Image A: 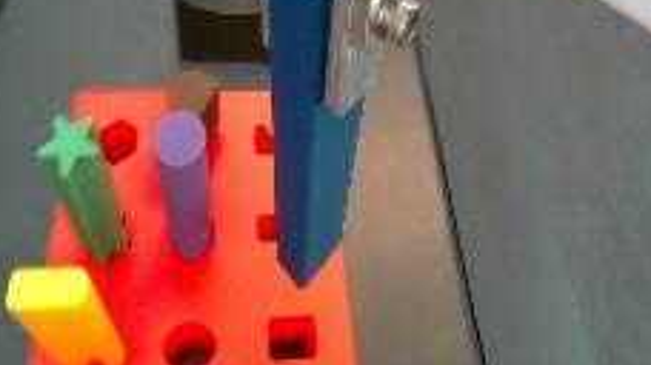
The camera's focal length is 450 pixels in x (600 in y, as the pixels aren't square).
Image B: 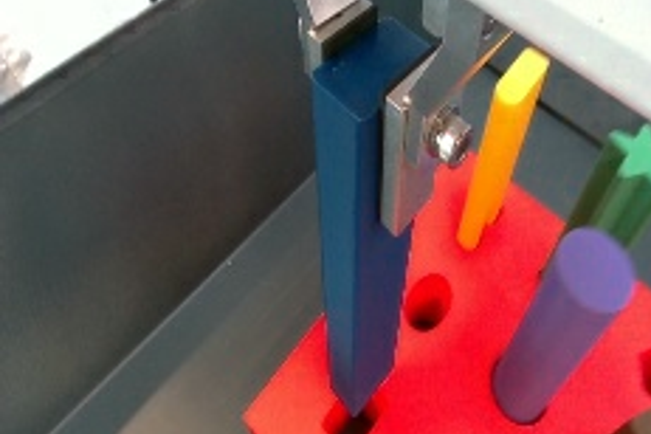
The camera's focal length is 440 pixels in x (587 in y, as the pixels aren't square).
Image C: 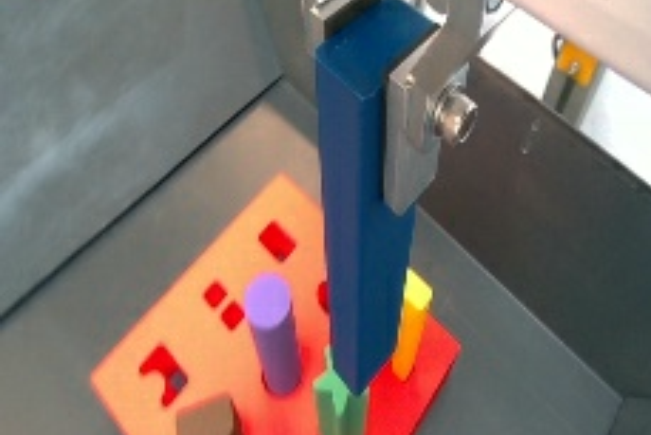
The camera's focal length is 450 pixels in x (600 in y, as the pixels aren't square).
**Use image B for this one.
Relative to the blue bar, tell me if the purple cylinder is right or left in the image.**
right

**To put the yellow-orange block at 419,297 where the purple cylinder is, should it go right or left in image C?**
left

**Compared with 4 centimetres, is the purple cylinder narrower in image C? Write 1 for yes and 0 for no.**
1

